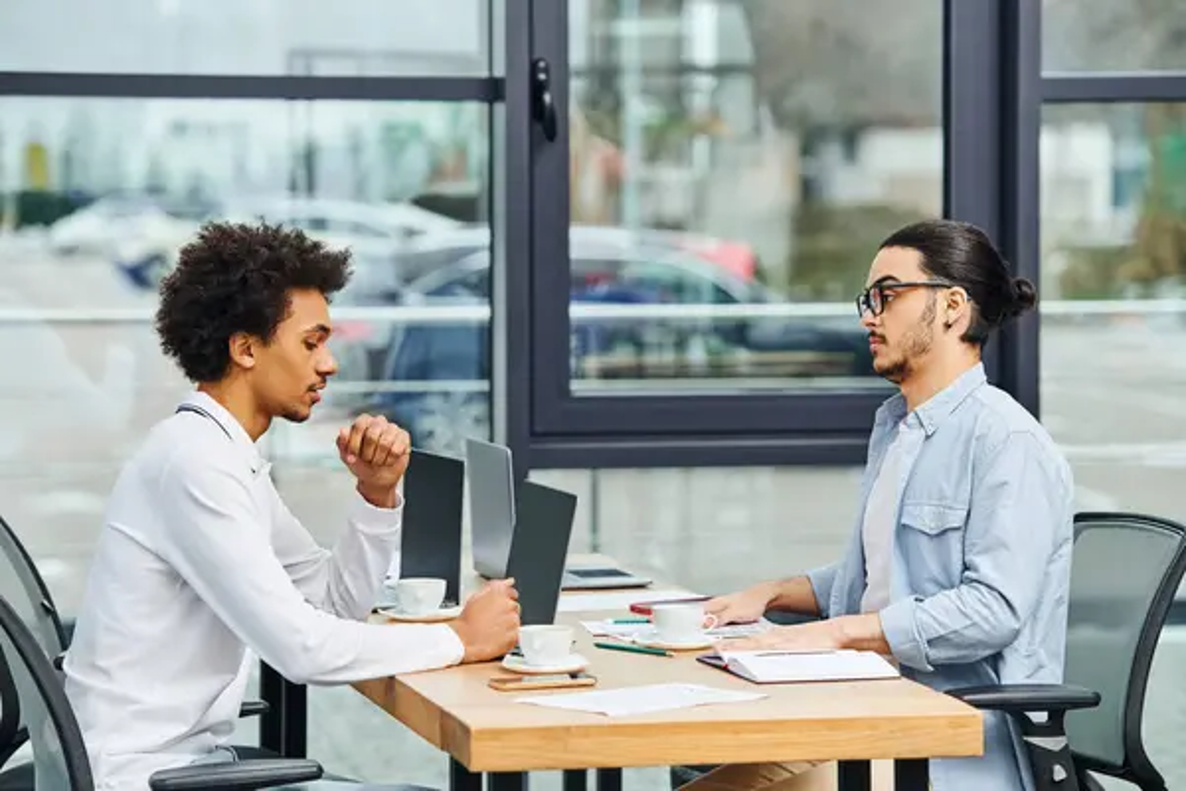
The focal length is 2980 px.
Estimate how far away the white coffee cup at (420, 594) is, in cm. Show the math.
Endpoints: (394, 591), (446, 591)
True size ≈ 8.5 cm
Apparent size = 446 - 394 = 52 px
Distance from the camera = focal length * true size / apparent size = 2980 * 8.5 / 52 = 487.1 cm
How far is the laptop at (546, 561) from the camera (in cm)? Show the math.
Endpoints: (549, 486), (522, 624)
True size ≈ 20.5 cm
Apparent size = sqrt((549 - 522)^2 + (624 - 486)^2) = 141 px
Distance from the camera = focal length * true size / apparent size = 2980 * 20.5 / 141 = 433.3 cm
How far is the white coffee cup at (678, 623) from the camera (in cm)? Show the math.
Endpoints: (651, 622), (706, 622)
True size ≈ 8.0 cm
Apparent size = 706 - 651 = 55 px
Distance from the camera = focal length * true size / apparent size = 2980 * 8.0 / 55 = 433.5 cm
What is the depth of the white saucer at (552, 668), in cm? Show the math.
Endpoints: (500, 664), (587, 664)
True size ≈ 11.6 cm
Apparent size = 587 - 500 = 87 px
Distance from the camera = focal length * true size / apparent size = 2980 * 11.6 / 87 = 397.3 cm
